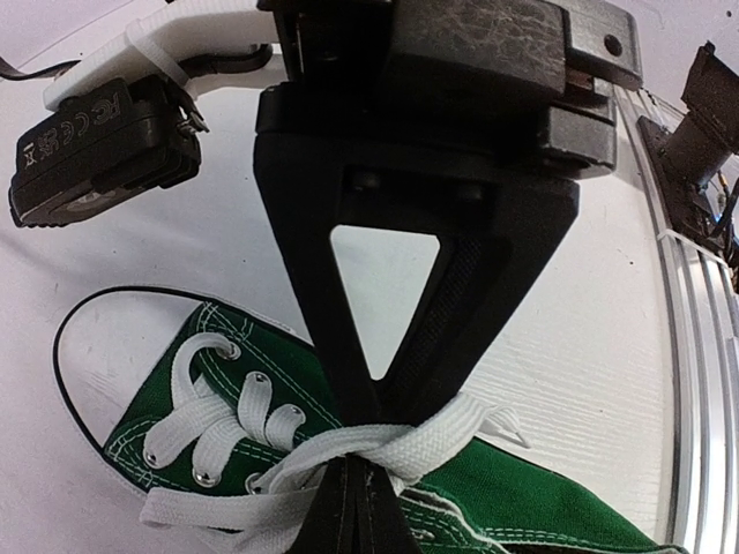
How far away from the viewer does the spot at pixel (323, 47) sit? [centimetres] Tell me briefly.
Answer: Looking through the camera, the spot at pixel (323, 47) is about 5.7 cm away.
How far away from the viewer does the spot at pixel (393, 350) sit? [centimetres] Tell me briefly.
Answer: Looking through the camera, the spot at pixel (393, 350) is about 18.7 cm away.
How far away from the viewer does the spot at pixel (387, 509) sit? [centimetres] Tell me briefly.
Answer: Looking through the camera, the spot at pixel (387, 509) is about 6.6 cm away.
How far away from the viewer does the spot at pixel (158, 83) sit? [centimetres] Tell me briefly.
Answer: Looking through the camera, the spot at pixel (158, 83) is about 7.9 cm away.
